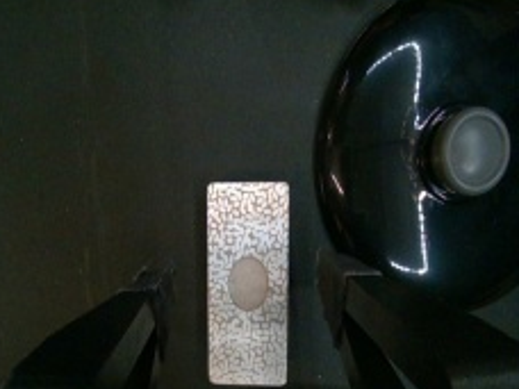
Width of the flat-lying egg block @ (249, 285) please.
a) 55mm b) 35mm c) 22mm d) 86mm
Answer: b
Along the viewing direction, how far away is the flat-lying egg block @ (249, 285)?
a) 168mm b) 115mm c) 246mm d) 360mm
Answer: a
